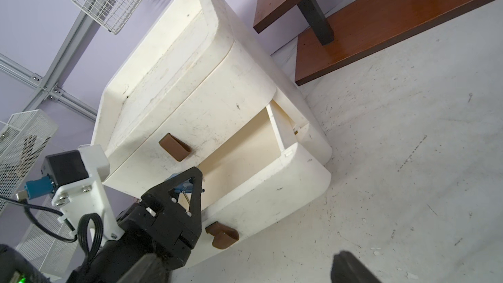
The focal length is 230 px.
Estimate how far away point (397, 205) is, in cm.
27.3
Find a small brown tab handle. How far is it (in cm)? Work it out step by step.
Pixel: (224, 233)
Edges: (215, 222), (229, 246)
Size in pixels = √((229 - 215)² + (246 - 222)²) = 28 px
Real size ≈ 3.3 cm
Distance = focal length × real size / size in pixels = 230 × 3.3 / 28 = 27.1 cm
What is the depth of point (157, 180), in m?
0.330
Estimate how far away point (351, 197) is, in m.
0.313
